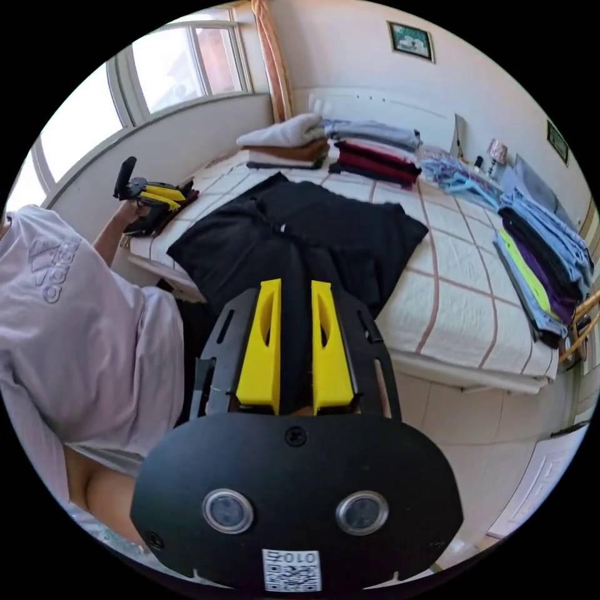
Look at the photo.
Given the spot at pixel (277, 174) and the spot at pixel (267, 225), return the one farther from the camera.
the spot at pixel (277, 174)

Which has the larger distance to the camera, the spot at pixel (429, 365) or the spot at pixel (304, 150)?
the spot at pixel (304, 150)

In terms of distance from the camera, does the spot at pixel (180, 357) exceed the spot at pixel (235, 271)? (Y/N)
N

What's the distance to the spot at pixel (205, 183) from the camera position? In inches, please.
30.1 in

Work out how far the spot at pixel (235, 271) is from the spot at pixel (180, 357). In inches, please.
9.4 in

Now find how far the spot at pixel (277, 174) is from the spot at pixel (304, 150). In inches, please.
7.2 in

